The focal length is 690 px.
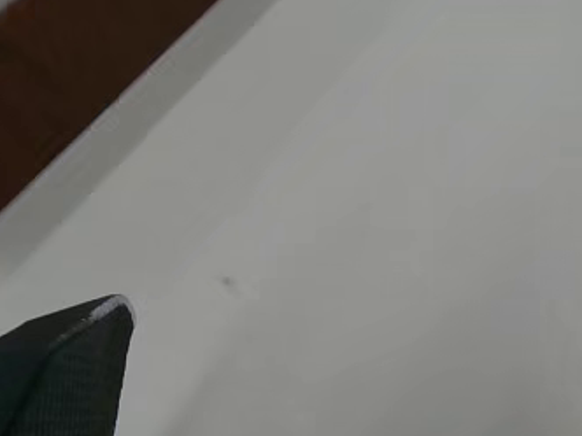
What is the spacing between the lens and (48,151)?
0.759ft

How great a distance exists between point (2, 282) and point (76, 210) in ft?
0.103

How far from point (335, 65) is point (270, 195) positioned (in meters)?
0.064

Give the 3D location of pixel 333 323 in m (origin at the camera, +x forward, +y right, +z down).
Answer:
(0.177, 0.011, 0.028)

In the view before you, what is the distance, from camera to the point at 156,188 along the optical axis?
0.726 feet

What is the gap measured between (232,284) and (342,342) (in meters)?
0.037

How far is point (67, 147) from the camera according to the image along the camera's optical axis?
23.7 cm

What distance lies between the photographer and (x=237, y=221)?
20.7 cm

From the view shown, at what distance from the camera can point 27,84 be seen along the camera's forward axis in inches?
8.54

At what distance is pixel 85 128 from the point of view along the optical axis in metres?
0.242

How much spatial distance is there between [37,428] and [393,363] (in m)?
0.110

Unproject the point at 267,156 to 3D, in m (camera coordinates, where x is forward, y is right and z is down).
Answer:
(0.224, -0.008, -0.019)

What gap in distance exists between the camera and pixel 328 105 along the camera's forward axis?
23.5cm

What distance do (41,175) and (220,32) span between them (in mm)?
89

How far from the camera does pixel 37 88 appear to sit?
0.723 ft

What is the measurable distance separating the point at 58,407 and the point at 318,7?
0.227m

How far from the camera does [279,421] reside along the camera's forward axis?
16.2 cm

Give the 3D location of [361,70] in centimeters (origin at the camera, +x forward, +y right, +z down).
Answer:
(24.5, 2.5, -5.1)
